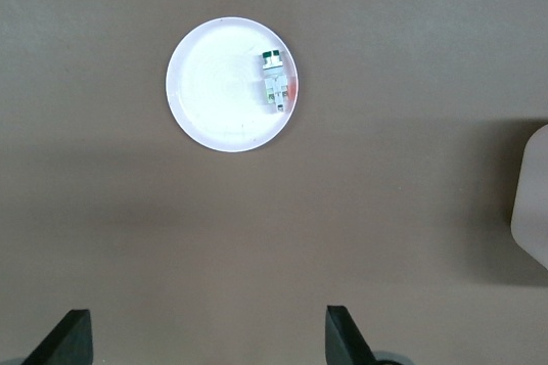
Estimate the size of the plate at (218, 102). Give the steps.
Actual size ≈ 18.7 cm
Edge pixels: (232, 17), (232, 151)
Apparent size = 151 - 17 = 134 px
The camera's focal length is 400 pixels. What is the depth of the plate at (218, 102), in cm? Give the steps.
Distance = focal length * actual size / apparent size = 400 * 18.7 / 134 = 55.8 cm
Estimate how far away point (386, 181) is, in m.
0.588
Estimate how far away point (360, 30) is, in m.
0.544
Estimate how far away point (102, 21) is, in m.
0.564
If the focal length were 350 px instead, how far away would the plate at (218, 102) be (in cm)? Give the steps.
Distance = focal length * actual size / apparent size = 350 * 18.7 / 134 = 48.8 cm
